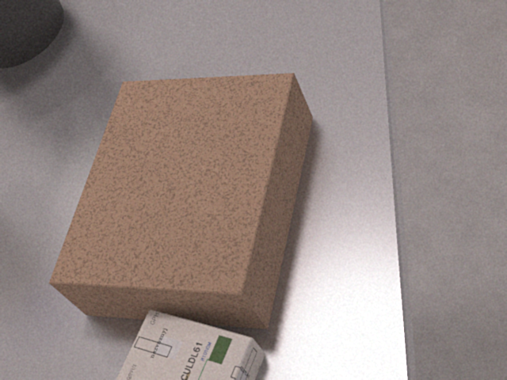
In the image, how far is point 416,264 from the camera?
1.459 meters

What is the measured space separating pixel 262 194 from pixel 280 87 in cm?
8.7

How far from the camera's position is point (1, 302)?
0.601 meters

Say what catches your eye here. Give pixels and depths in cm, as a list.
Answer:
- box (189,201): 52.8 cm

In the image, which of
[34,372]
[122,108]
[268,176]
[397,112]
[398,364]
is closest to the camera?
[398,364]

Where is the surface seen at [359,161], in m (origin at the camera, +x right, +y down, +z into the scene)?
(0.074, -0.020, 0.567)

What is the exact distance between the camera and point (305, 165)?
580 millimetres

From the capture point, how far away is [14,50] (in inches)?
28.78

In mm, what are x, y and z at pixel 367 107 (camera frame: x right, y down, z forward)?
(83, -61, 591)

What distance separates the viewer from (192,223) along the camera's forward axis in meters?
0.517

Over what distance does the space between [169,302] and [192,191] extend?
2.91 inches

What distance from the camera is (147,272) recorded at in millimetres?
507

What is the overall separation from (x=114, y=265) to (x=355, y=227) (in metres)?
0.160

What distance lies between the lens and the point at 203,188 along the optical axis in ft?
1.739

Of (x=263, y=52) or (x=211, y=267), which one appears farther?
(x=263, y=52)

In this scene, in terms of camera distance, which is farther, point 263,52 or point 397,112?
point 397,112

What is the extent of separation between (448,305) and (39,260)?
94.3 cm

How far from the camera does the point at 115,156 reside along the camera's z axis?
571 millimetres
